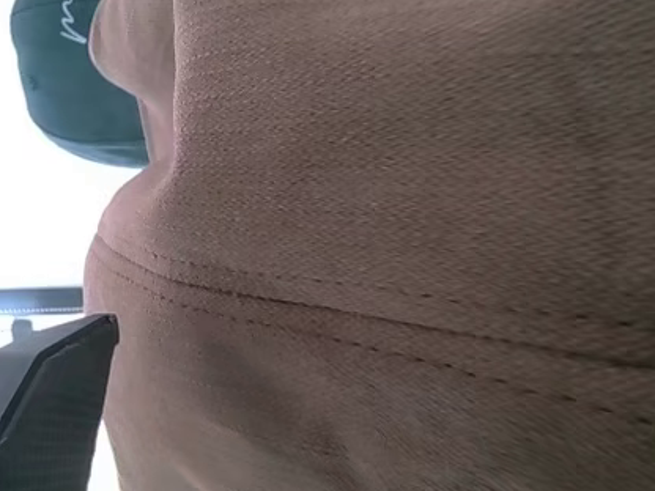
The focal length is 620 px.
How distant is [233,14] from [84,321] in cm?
5.2

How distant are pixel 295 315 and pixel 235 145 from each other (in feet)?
0.090

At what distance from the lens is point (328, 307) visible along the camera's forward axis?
8.4 cm

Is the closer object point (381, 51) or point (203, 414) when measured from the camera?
point (381, 51)

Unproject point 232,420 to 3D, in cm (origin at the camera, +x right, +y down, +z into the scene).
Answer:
(-1.7, 3.1, 10.6)

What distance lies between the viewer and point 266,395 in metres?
0.098

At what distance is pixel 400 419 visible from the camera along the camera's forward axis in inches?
3.09

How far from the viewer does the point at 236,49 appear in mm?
95

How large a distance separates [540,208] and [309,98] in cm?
3.3

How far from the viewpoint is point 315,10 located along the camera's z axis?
0.291 ft

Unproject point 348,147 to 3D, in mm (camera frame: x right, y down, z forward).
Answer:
(3, -12, 80)

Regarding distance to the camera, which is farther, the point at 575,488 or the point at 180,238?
the point at 180,238

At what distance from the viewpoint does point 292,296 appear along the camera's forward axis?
3.48 inches

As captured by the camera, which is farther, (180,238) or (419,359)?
(180,238)

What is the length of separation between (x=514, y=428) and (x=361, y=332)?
0.86 inches

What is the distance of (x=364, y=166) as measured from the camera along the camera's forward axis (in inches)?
3.10

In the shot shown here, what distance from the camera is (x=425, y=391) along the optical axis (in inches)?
2.92

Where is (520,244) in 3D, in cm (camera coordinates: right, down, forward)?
(2.1, 0.0, 6.9)

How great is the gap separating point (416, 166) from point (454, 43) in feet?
0.045

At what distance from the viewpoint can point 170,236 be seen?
0.107 m

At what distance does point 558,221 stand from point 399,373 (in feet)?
0.084
